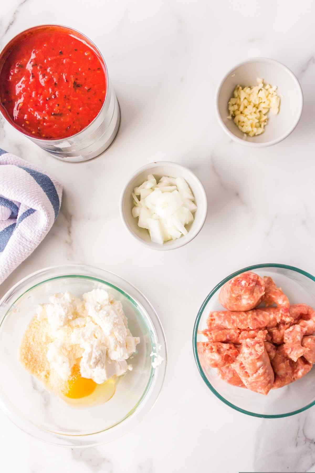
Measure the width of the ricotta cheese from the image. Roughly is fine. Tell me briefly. The breadth of the ricotta cheese is about 11 centimetres.
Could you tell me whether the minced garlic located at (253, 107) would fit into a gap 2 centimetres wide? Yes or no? no
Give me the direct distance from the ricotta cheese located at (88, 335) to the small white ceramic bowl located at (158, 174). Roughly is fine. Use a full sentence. The ricotta cheese located at (88, 335) and the small white ceramic bowl located at (158, 174) are 18 centimetres apart.
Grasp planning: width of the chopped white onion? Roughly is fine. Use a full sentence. To grasp the chopped white onion, the gripper must open about 6 centimetres.
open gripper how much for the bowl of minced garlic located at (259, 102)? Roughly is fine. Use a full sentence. The estimated width of the bowl of minced garlic located at (259, 102) is 9 centimetres.
